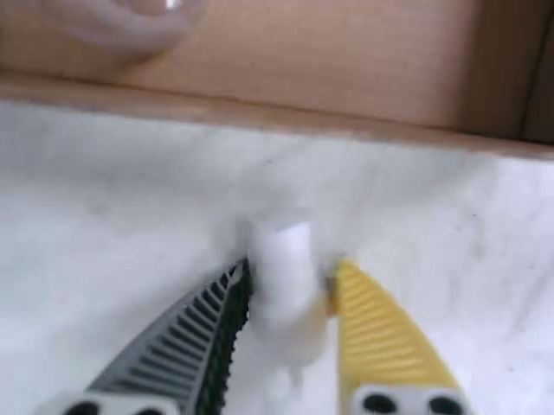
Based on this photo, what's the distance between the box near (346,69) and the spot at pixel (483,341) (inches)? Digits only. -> 4.5
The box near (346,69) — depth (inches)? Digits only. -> 4.7
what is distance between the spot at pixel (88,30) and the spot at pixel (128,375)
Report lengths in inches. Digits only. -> 3.5
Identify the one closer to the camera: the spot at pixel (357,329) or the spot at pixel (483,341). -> spot at pixel (357,329)
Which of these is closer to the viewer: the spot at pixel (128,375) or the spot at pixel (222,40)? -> spot at pixel (128,375)
